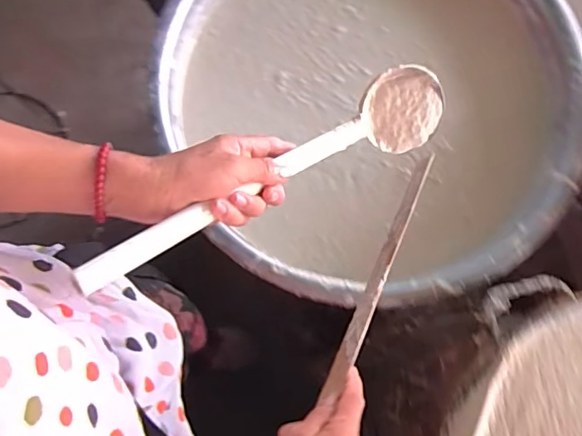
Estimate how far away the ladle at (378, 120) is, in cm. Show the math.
Edge pixels: (86, 295), (435, 75)
Physical size ≈ 36.0 cm
Apparent size = √((435 − 86)² + (295 − 75)²) = 413 px
Focal length ≈ 530 px
Distance from the camera = focal length × physical size / apparent size = 530 × 36.0 / 413 = 46.2 cm
